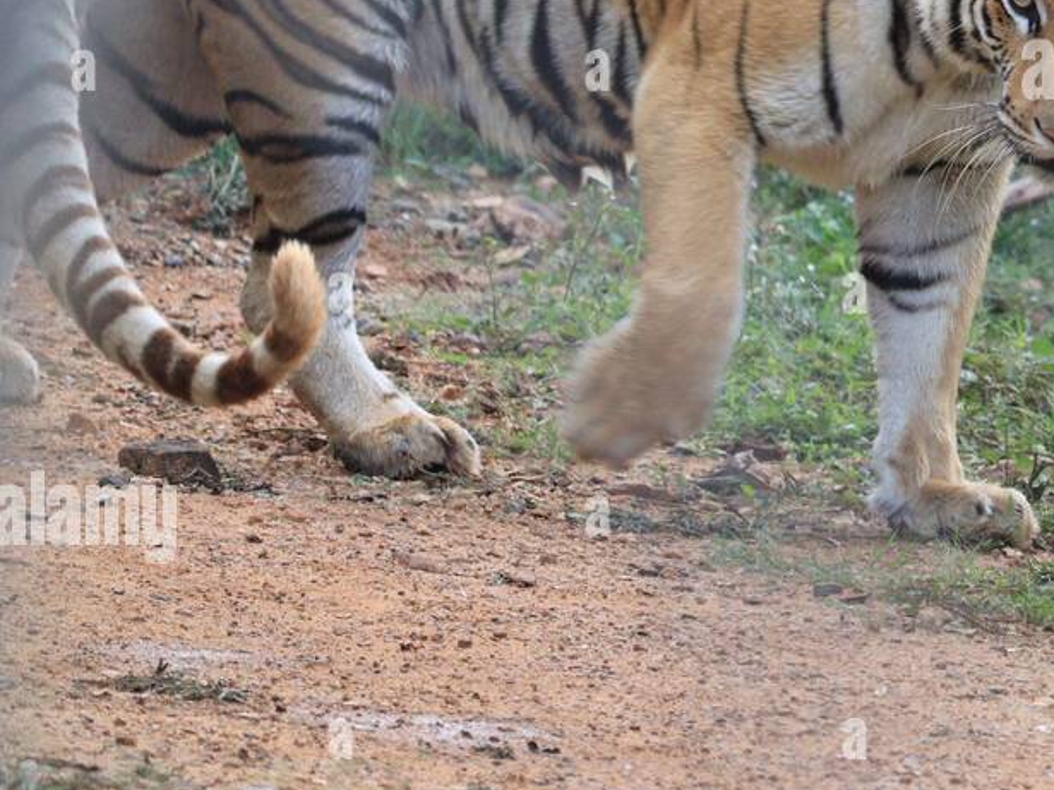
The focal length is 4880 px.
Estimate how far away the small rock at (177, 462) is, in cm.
955.5
